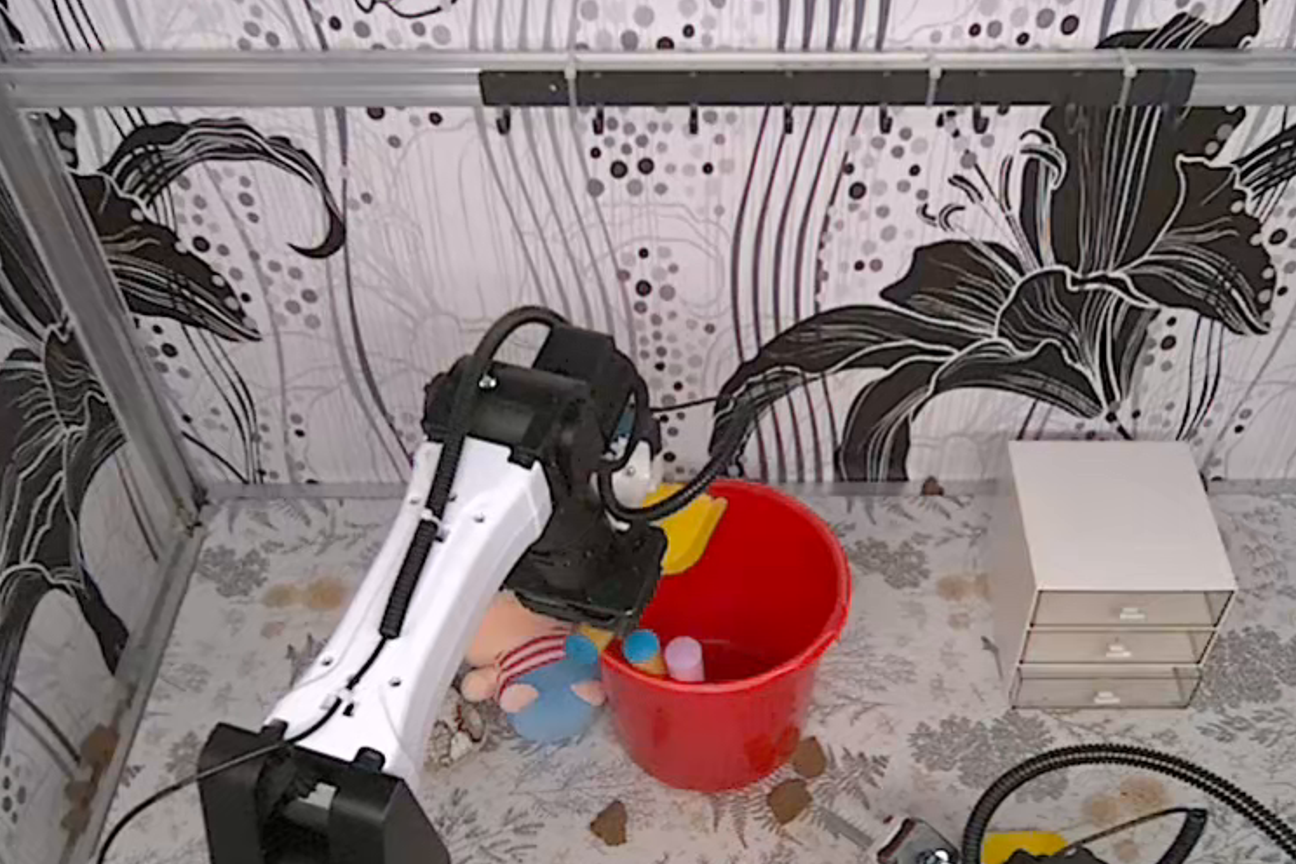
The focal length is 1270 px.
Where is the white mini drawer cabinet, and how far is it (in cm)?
(1113, 579), 97.2 cm
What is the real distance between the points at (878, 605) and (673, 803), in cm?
27.5
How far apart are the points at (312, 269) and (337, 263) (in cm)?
2.5
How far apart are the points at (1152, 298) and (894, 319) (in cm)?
22.5
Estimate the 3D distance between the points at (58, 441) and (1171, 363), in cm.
97.8
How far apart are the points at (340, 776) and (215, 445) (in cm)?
78.9
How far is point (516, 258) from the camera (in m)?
1.08
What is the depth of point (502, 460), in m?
0.63
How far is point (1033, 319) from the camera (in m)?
1.13
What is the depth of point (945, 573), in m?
1.18
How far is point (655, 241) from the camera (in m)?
1.07
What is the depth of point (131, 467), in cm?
118.5
